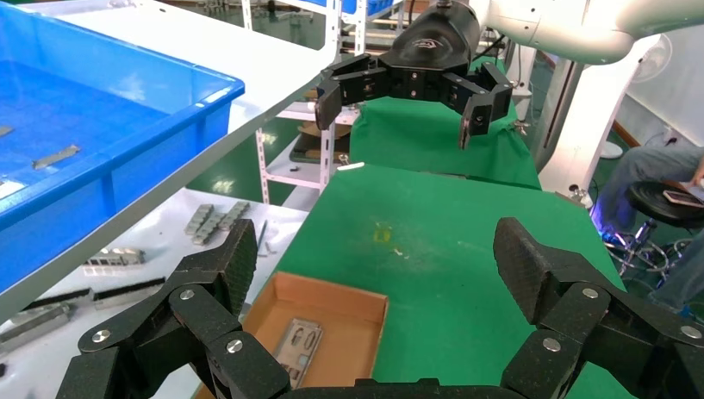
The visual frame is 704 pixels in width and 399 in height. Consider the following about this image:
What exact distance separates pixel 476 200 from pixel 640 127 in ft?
9.906

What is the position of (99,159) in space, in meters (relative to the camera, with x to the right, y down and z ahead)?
(-0.186, -0.029, 0.272)

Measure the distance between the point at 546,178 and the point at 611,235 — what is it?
540 millimetres

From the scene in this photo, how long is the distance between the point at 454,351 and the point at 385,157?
99.0cm

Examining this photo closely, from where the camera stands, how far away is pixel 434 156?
4.641 ft

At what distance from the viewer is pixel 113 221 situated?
0.298m

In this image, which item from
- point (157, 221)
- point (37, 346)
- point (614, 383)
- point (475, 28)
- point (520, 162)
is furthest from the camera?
point (520, 162)

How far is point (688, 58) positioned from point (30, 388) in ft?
12.132

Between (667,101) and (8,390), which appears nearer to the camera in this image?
(8,390)

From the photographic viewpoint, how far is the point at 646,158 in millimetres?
1847

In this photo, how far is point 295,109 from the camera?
1.634 m

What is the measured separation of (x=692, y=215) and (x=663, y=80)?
180.9 centimetres

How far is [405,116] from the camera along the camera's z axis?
4.502 ft

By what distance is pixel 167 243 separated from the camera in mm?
862

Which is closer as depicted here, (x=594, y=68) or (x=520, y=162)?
(x=520, y=162)

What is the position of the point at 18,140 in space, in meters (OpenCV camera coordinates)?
(-0.336, -0.060, 0.372)

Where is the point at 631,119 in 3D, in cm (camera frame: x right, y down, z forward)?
(234.4, -67.3, 315.6)

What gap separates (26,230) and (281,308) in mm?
382

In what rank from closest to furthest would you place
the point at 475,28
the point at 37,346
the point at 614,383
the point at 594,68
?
the point at 475,28 < the point at 614,383 < the point at 37,346 < the point at 594,68

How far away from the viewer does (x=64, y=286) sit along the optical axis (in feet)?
2.378

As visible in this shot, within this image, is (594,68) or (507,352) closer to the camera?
(507,352)

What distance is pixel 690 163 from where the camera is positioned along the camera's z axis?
1.799 meters

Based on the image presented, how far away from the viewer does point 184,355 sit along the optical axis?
10.5cm
